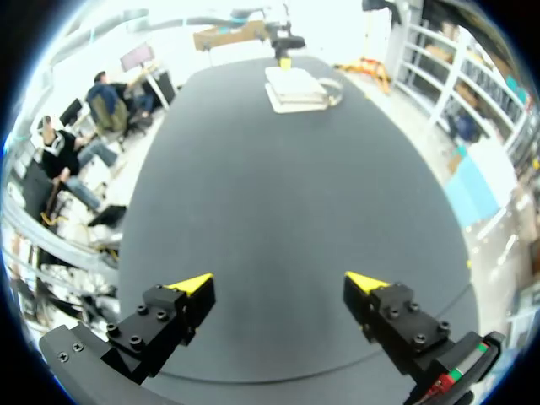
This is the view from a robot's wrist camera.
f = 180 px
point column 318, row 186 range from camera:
29 cm
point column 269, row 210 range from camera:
27 cm
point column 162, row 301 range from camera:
6 cm
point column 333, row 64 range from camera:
219 cm
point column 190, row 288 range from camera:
9 cm
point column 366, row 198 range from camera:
28 cm
